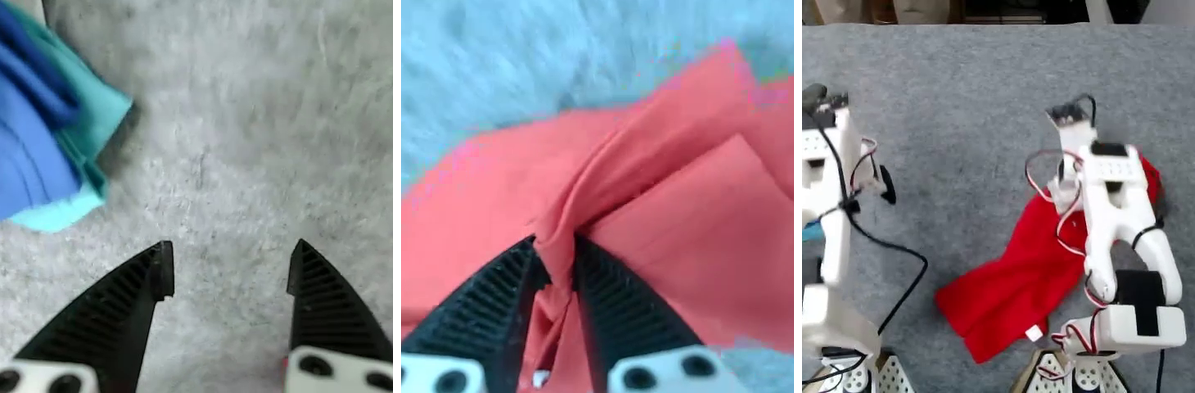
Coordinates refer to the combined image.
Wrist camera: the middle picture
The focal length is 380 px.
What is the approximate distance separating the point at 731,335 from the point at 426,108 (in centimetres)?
14.6

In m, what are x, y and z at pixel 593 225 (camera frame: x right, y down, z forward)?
(-0.002, 0.011, 0.141)

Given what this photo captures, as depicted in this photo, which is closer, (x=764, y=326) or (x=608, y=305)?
(x=608, y=305)

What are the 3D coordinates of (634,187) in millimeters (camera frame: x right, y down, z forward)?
(13, -3, 141)

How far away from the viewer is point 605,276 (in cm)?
11.1

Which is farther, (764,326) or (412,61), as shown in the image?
(764,326)

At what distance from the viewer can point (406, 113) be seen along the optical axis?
0.14 m

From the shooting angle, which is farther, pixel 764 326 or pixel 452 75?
pixel 764 326

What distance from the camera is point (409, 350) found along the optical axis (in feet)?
0.26

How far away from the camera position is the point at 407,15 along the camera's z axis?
0.12m

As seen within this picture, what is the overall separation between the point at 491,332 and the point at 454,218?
0.235ft

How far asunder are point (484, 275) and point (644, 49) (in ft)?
0.29

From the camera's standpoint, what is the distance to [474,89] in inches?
5.23

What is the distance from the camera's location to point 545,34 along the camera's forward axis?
12.7 centimetres

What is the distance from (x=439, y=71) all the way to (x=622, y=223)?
3.29 inches

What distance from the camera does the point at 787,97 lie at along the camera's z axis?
0.13 metres

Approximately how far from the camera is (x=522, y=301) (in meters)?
0.10
